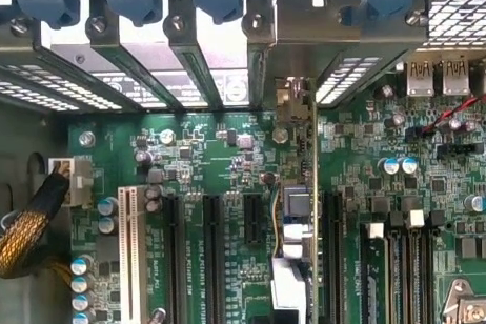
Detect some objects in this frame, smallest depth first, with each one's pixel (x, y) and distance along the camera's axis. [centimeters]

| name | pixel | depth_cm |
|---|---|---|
| blue silver capacitor | [81, 265] | 20.8 |
| blue silver capacitor | [82, 302] | 20.8 |
| blue silver capacitor | [107, 206] | 21.0 |
| blue silver capacitor | [389, 166] | 21.2 |

